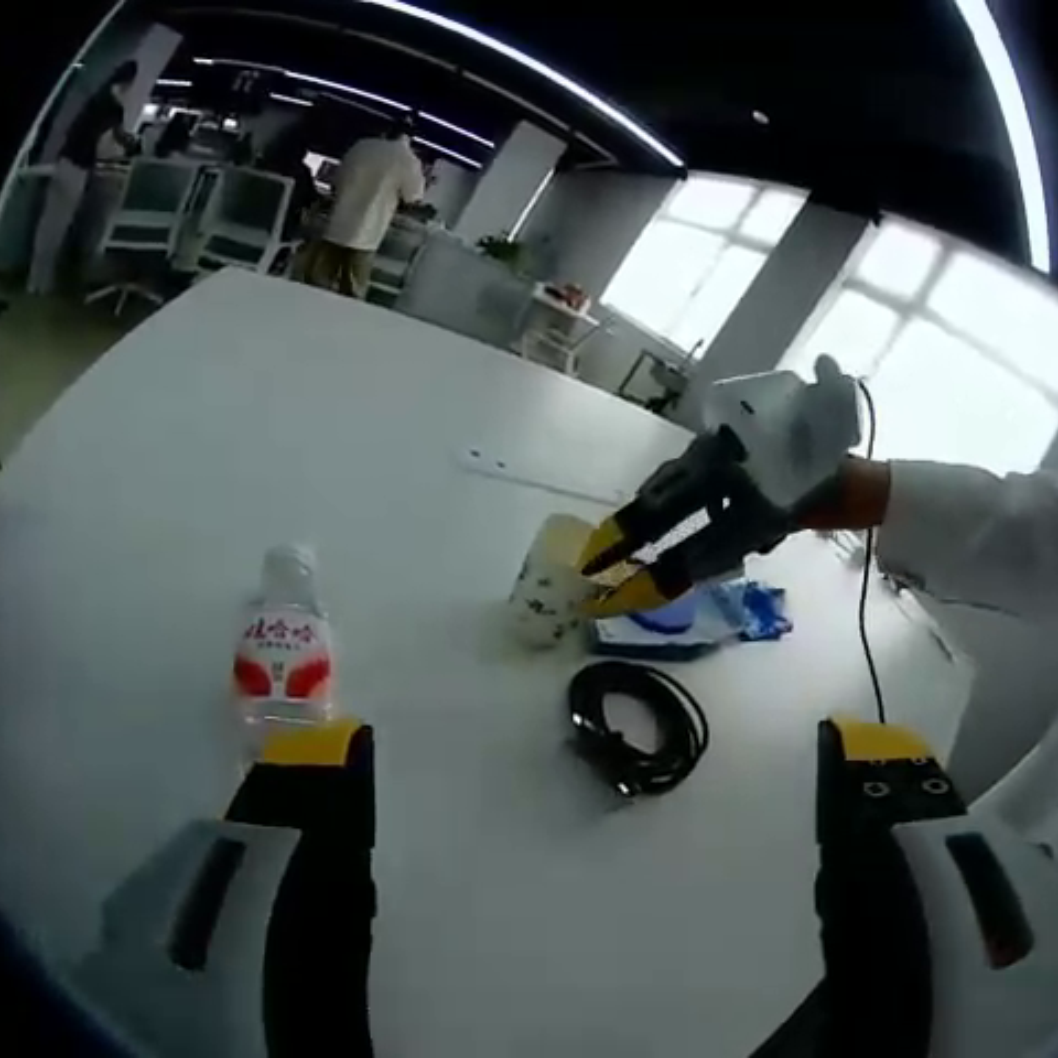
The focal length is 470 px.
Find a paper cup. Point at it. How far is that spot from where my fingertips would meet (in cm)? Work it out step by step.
Where the fingertips would meet: pixel (587, 704), depth ≈ 12.4 cm
Paper cup: pixel (549, 594), depth ≈ 30.4 cm
Forward = object depth - fingertip depth = 30.4 - 12.4 = 18.0 cm
Right of the fingertips ≈ -2.8 cm
Down from the fingertips ≈ -0.5 cm
Total distance = √(forward² + right² + down²) = √(18.0² + (-2.8)² + (-0.5)²) = 18.2 cm
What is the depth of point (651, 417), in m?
1.290
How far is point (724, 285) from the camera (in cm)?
328.6
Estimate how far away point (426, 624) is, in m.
0.290
